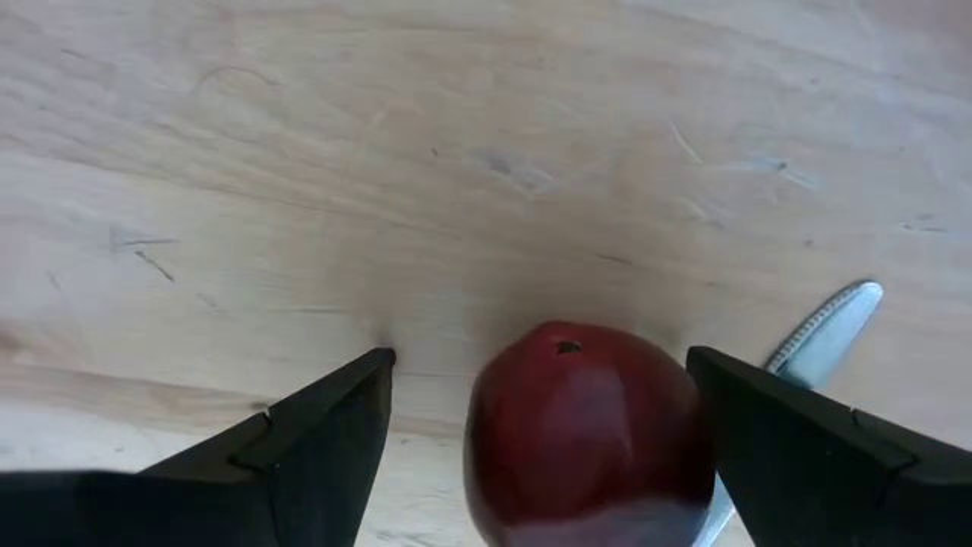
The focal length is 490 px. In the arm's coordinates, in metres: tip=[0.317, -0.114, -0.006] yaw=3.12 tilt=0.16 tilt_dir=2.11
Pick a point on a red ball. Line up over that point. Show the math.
Red ball: at (593, 458)
Spot straight below the gripper: (535, 364)
Offset right in the image ≈ 0.005 m
Offset up in the image ≈ 0.002 m
Image right, in the arm's axes = (cos(yaw), sin(yaw)) = (cos(3.12), sin(3.12)) = (-1.000, 0.022)
Image up, in the arm's axes = (-sin(yaw), cos(yaw)) = (-0.022, -1.000)
Move = offset right * image right + offset up * image up = 0.005 * (-1.000, 0.022) + 0.002 * (-0.022, -1.000) = (-0.005, -0.002) m
New position = tip + move = (0.317, -0.114) + (-0.005, -0.002) = (0.312, -0.116) m
Length of the move = sqrt((-0.005)^2 + (-0.002)^2) = 0.005 m
Lined up before moving (within 0.02 m)? 0.005 < 0.02, so yes
